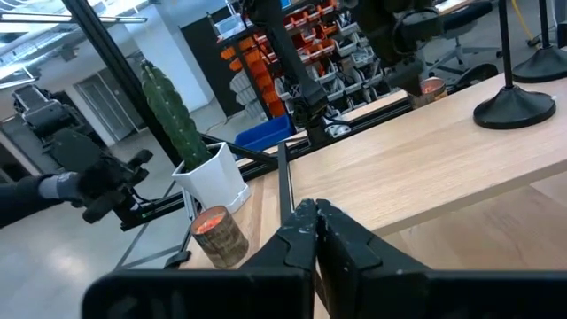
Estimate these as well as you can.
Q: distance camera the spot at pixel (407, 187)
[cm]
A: 28.1cm.
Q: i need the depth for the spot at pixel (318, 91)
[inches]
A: 27.7in.
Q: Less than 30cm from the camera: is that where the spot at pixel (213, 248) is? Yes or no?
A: No.
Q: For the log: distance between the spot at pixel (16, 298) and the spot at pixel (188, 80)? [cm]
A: 367.9cm.
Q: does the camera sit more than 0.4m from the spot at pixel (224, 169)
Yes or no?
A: Yes.
